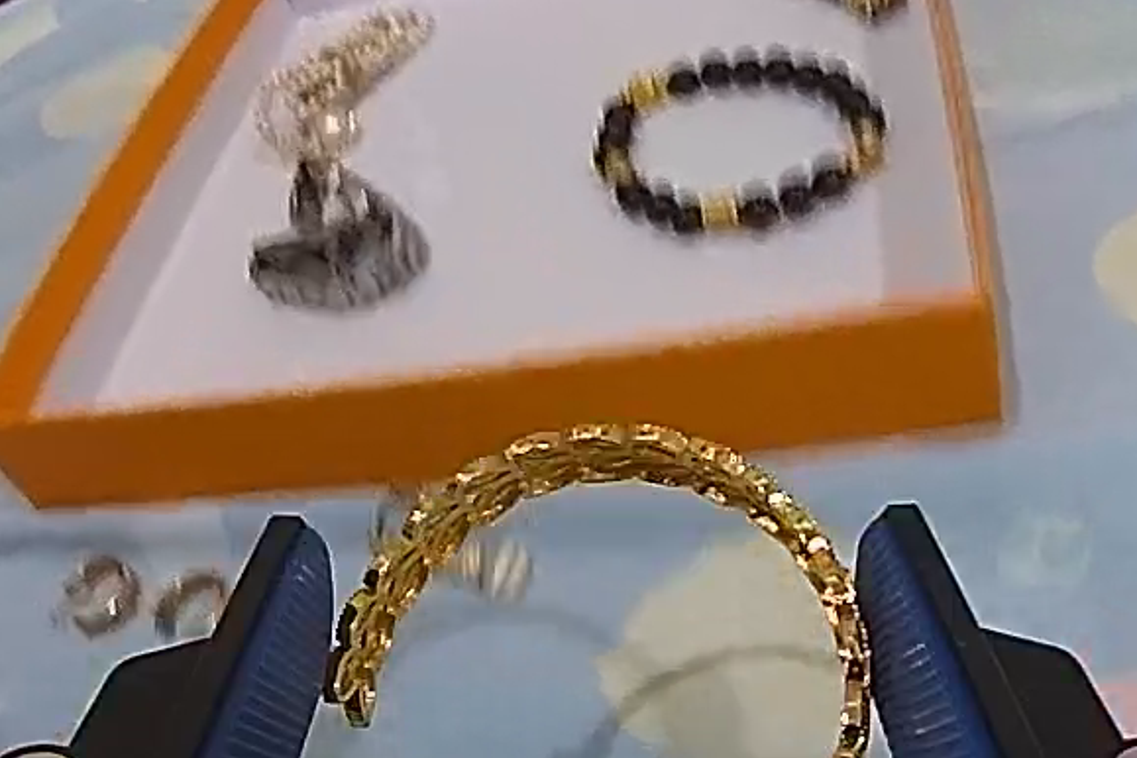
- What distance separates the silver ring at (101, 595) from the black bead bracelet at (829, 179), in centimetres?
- ~17.4 cm
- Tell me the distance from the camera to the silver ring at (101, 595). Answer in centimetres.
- ~23.2 cm
